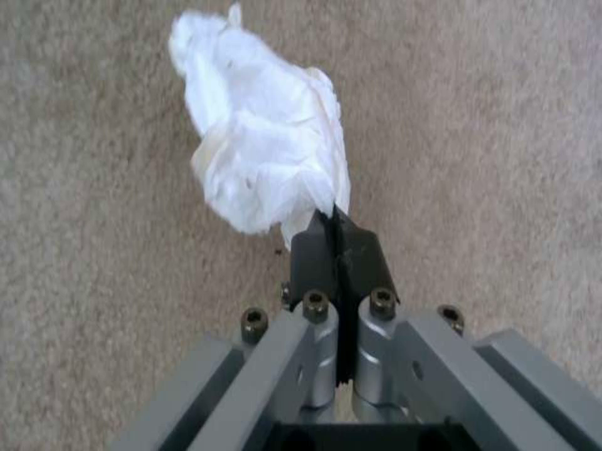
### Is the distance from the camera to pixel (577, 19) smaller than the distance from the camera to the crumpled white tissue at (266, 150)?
No.

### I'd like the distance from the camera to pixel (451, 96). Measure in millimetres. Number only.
179

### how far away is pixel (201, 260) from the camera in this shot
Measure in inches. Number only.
6

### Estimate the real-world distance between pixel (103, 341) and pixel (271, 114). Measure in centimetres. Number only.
12

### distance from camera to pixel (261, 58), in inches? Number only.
6

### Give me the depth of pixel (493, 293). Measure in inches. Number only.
7

